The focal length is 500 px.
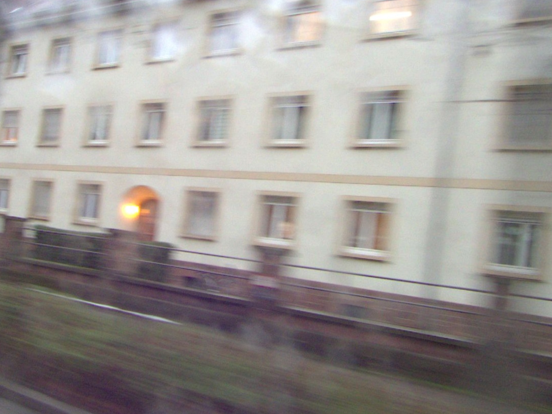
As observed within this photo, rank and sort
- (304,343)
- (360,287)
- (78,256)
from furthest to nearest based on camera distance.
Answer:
1. (360,287)
2. (78,256)
3. (304,343)

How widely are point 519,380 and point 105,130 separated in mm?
19804

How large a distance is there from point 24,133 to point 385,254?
1607 centimetres

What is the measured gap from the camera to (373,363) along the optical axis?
7.85 metres

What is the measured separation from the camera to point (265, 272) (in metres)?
8.89

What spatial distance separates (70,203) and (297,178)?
963 centimetres

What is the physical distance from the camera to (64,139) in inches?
783

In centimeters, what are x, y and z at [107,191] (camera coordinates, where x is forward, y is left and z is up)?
(1853, 641, 57)

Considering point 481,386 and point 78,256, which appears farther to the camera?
point 78,256

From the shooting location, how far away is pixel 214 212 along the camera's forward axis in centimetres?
1671

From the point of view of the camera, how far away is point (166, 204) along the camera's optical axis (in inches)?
682

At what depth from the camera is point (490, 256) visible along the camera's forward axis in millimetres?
13357

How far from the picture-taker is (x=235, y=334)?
8863 mm

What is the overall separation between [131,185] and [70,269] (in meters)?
7.34

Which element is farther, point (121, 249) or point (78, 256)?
point (78, 256)

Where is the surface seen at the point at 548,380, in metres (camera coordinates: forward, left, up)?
(7.06, -3.54, -2.21)

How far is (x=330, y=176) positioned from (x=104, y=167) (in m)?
8.91

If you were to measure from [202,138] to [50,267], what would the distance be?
25.4 feet

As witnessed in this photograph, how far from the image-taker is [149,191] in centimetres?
1786

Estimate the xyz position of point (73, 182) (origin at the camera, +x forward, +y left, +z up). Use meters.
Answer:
(19.34, 8.13, 0.98)

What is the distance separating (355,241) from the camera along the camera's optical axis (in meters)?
15.1

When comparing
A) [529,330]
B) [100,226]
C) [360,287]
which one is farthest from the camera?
[100,226]
